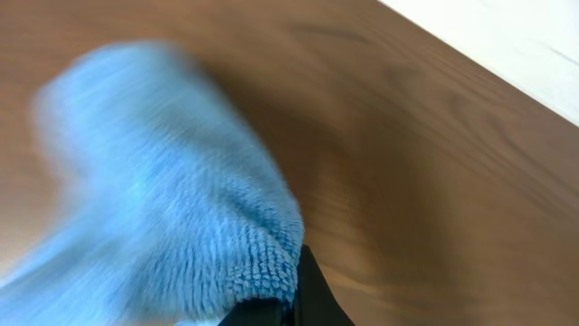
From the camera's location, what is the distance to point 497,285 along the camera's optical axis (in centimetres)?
35.0

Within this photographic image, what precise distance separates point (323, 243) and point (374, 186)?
85mm

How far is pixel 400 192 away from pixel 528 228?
20.1cm

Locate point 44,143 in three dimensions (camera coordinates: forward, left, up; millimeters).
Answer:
(242, 202, 15)

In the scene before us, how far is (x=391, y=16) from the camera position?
379 millimetres

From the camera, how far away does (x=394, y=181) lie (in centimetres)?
33.4

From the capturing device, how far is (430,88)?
0.375 metres

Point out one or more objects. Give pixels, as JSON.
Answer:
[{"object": "cloth", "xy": [164, 208]}]

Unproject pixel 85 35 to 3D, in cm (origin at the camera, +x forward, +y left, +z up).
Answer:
(26.7, 18.5, 11.6)

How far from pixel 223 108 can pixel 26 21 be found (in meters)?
0.183

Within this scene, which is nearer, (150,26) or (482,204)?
(150,26)

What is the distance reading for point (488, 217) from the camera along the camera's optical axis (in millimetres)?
365

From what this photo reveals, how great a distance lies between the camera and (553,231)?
0.394 m

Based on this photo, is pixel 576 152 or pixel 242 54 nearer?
pixel 242 54

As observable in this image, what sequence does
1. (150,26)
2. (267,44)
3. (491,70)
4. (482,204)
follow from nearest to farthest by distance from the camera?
(150,26) < (267,44) < (482,204) < (491,70)

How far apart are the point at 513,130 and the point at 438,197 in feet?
0.563

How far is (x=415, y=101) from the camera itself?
1.195ft

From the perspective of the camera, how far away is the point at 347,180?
31.7cm
